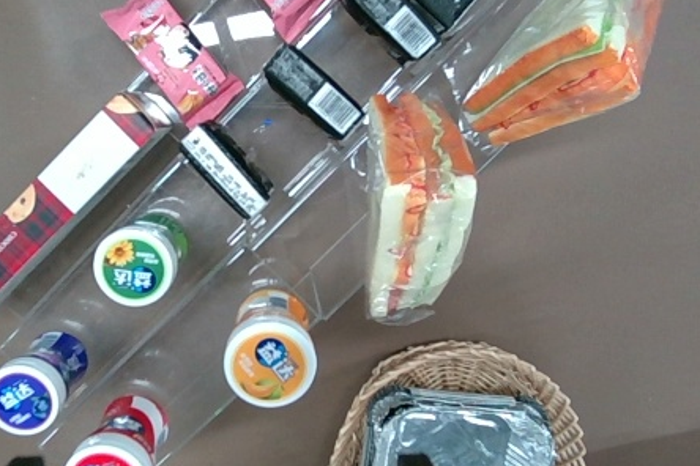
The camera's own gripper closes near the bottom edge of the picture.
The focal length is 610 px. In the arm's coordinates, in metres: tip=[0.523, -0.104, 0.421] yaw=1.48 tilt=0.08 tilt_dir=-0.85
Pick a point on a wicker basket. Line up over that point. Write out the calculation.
Wicker basket: pixel (450, 366)
Going straight down, the gripper lands at: (283, 223)
Offset right in the picture ≈ 0.150 m
Offset up in the picture ≈ -0.125 m
Picture right, in the arm's axes = (cos(yaw), sin(yaw)) = (cos(1.48), sin(1.48)) = (0.091, 0.996)
Picture up, in the arm's axes = (-sin(yaw), cos(yaw)) = (-0.996, 0.091)
Move = offset right × picture right + offset up × picture up = 0.150 × (0.091, 0.996) + (-0.125) × (-0.996, 0.091) = (0.138, 0.138) m
New position = tip + move = (0.523, -0.104) + (0.138, 0.138) = (0.661, 0.034) m
Distance to move = √(0.138² + 0.138²) = 0.195 m
Lined up before the move (within 0.02 m)? 0.195 ≥ 0.02, so no
